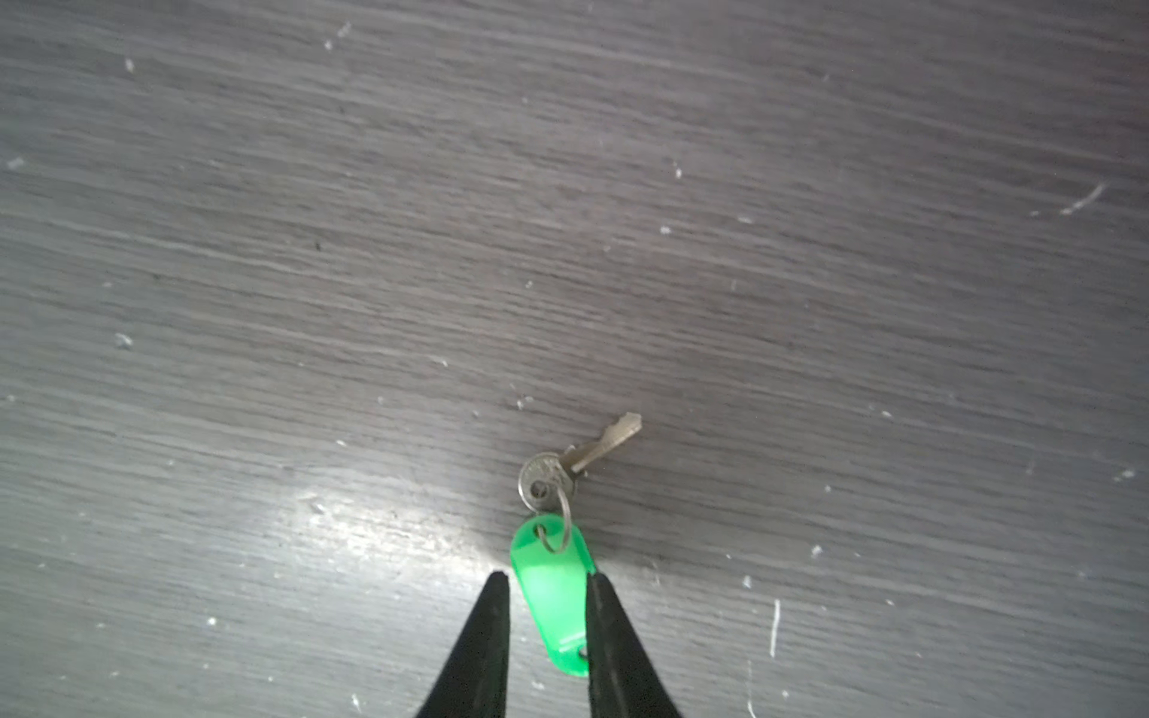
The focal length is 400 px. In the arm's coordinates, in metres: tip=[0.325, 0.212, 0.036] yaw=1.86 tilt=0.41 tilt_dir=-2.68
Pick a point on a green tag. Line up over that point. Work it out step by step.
Green tag: pixel (552, 574)
Spot straight below the gripper: (548, 564)
Gap right in the image ≈ 0.001 m
Gap up in the image ≈ -0.002 m
Image right, in the arm's axes = (cos(yaw), sin(yaw)) = (cos(1.86), sin(1.86)) = (-0.285, 0.958)
Image up, in the arm's axes = (-sin(yaw), cos(yaw)) = (-0.958, -0.285)
Move = gap right × image right + gap up × image up = 0.001 × (-0.285, 0.958) + (-0.002) × (-0.958, -0.285) = (0.002, 0.002) m
New position = tip + move = (0.325, 0.212) + (0.002, 0.002) = (0.327, 0.214) m
Distance to move = √(0.002² + 0.002²) = 0.003 m
Lined up before moving (within 0.02 m)? 0.003 < 0.02, so yes
